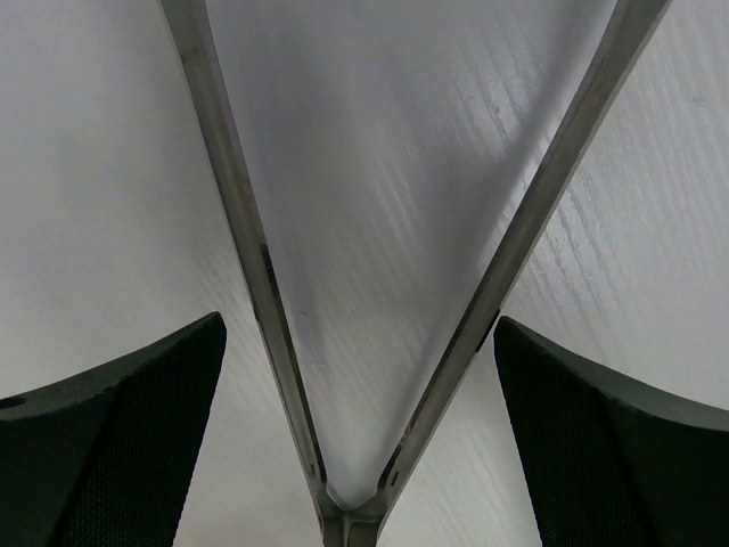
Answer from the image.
What's the distance to pixel (1,204) from the camera position?
Answer:
153 millimeters, roughly.
How distant is the faintly ribbed white table at (365,137) from pixel (1,204)?
Answer:
Looks like 128 millimeters.
How far do you reckon pixel (78,211) is from pixel (592,178)?
Answer:
About 172 millimeters.
What's the depth of the faintly ribbed white table at (365,137) in this frame?
Answer:
I'd say 139 millimeters.
Has pixel (505,100) got more than 60 millimeters of space between it and the camera? Write 1 for yes and 0 for no.
Answer:
1
I'd like to know the distance between pixel (505,100) and pixel (432,135).
Answer:
23 millimeters or so.
